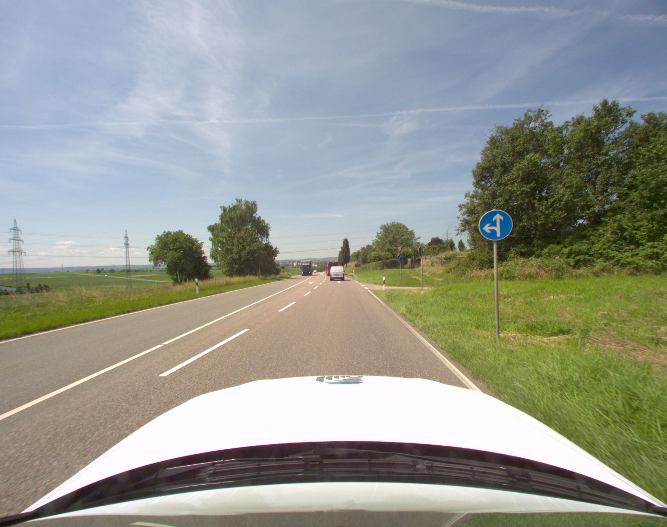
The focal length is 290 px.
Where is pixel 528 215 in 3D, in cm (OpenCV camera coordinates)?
(1538, -375, 2266)

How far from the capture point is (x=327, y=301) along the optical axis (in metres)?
13.8

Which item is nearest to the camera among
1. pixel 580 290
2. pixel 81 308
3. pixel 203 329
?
pixel 203 329

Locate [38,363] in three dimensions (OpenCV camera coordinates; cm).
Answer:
(-518, 173, 506)

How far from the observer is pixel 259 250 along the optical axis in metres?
43.9

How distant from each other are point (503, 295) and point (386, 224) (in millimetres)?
67317

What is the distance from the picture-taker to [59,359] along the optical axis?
17.2 feet

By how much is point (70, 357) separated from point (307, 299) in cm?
1001

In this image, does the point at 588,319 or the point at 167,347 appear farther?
the point at 588,319

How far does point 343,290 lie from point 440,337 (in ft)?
48.3

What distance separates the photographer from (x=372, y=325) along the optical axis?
25.6 feet

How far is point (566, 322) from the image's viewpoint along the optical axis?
6377 millimetres

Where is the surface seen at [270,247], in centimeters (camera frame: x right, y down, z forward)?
(-1211, -295, 5490)

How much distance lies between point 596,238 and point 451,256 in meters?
12.7

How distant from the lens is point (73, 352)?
5.73 m

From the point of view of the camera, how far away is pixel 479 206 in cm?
2322

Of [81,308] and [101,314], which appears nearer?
[101,314]

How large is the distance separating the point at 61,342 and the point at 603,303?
12843mm

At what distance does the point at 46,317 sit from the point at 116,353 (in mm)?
6441

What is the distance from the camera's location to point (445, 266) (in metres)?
30.8

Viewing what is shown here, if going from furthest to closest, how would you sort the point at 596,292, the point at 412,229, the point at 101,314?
the point at 412,229
the point at 101,314
the point at 596,292

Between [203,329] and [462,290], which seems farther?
[462,290]

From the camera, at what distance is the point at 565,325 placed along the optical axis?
6102 mm
